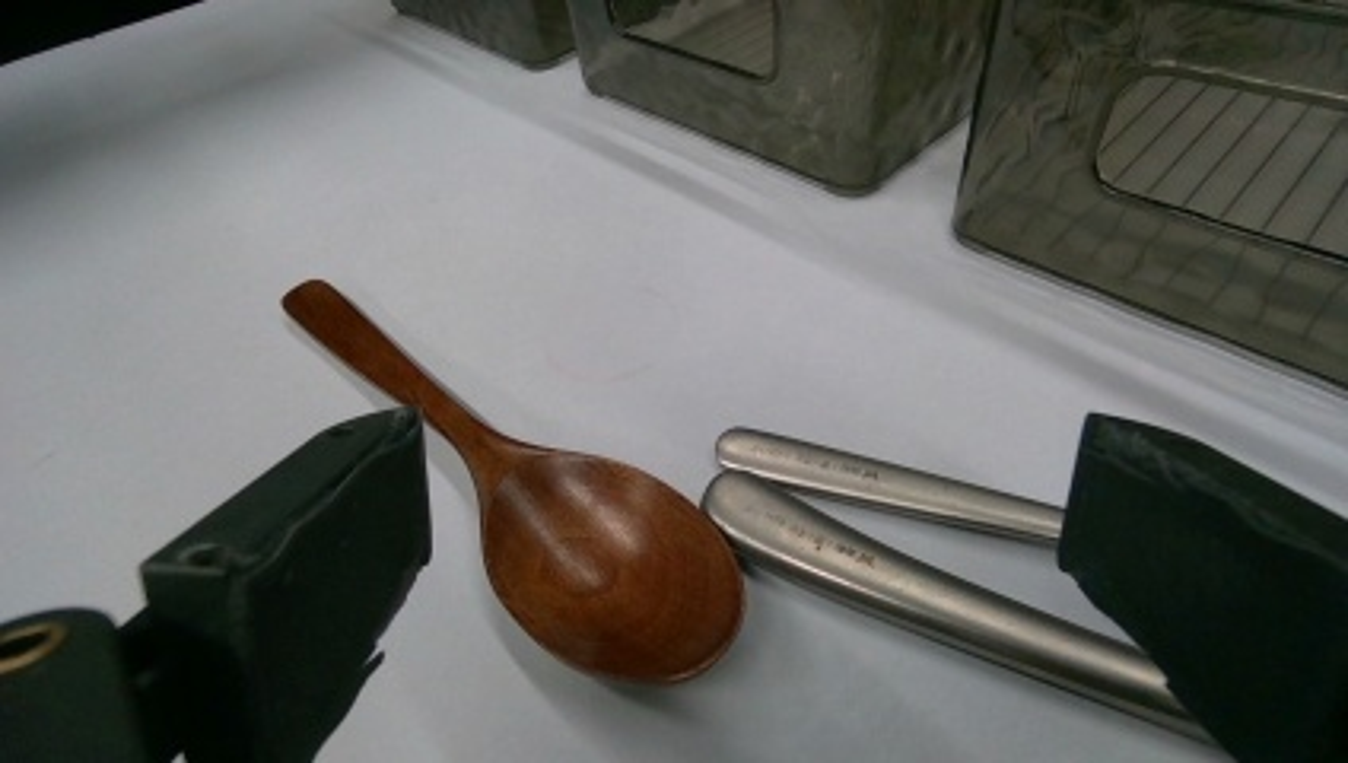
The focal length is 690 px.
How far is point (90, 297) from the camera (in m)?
0.246
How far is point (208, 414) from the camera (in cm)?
19.8
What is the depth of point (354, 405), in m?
0.193
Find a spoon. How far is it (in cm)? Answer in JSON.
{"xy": [612, 564], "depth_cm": 12.8}
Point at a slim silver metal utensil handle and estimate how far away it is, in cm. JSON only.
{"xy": [802, 545], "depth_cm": 14.3}
